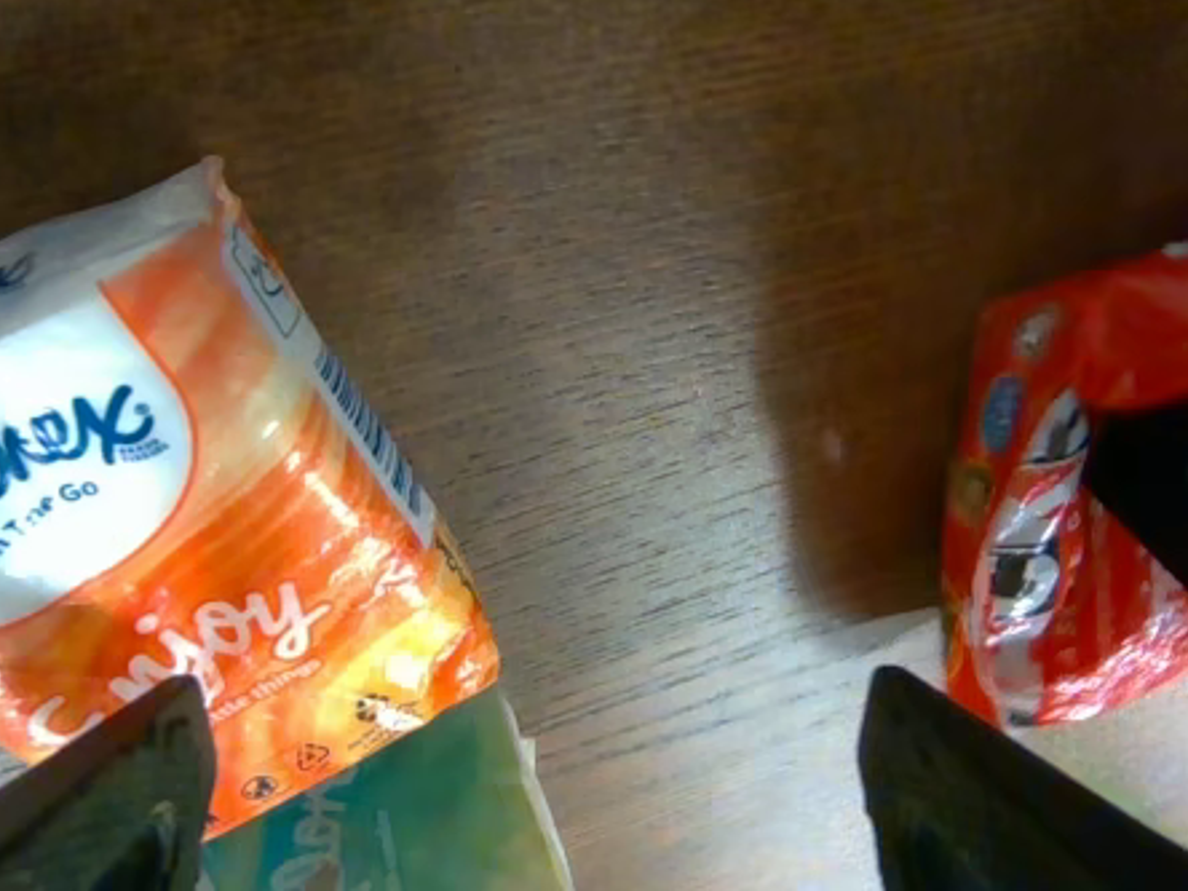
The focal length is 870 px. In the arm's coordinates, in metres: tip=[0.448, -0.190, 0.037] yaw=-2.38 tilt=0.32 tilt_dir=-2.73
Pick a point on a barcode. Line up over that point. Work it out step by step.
Barcode: at (370, 432)
Spot straight below the gripper: (482, 573)
Offset right in the picture ≈ -0.012 m
Offset up in the picture ≈ 0.025 m
Picture right, in the arm's axes = (cos(yaw), sin(yaw)) = (cos(-2.38), sin(-2.38)) = (-0.724, -0.690)
Picture up, in the arm's axes = (-sin(yaw), cos(yaw)) = (0.690, -0.724)
Move = offset right · picture right + offset up · picture up = -0.012 · (-0.724, -0.690) + 0.025 · (0.690, -0.724) = (0.026, -0.010) m
Goal = tip + move = (0.448, -0.190) + (0.026, -0.010) = (0.474, -0.200) m
Distance to move = √(0.026² + (-0.010)²) = 0.028 m
Lined up already (within 0.02 m)? 0.028 ≥ 0.02, so no
